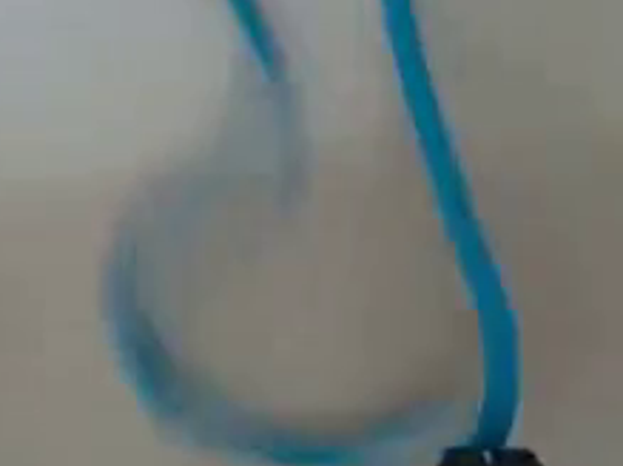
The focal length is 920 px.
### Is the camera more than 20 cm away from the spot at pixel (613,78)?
no

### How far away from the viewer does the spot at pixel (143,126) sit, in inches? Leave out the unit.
4.6

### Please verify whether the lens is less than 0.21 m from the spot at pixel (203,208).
yes

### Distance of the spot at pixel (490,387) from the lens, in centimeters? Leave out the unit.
11.6

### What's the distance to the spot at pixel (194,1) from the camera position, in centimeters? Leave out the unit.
11.2

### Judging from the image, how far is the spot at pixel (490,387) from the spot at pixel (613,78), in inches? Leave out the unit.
1.6

